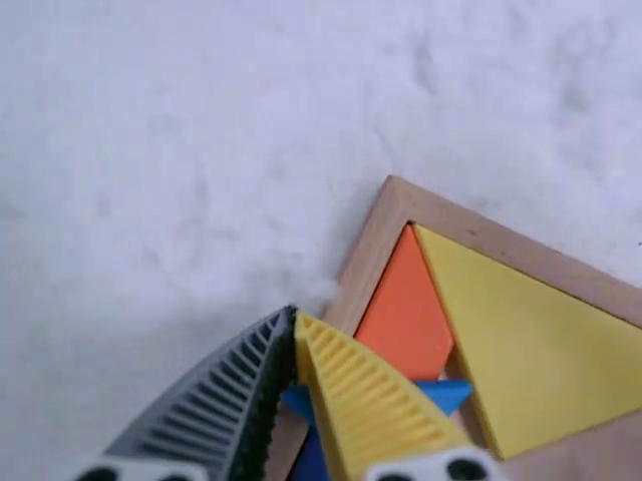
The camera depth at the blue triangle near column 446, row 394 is 11.9 cm.
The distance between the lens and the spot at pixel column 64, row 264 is 13.1 cm.
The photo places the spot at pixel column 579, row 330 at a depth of 12.4 cm.
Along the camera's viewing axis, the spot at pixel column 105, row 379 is 13.0 cm out.
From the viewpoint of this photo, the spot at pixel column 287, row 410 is 12.1 cm away.
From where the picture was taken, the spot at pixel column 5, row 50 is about 13.4 cm away.
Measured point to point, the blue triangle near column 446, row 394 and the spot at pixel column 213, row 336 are 6.6 cm apart.
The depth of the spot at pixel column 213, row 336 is 13.1 cm.
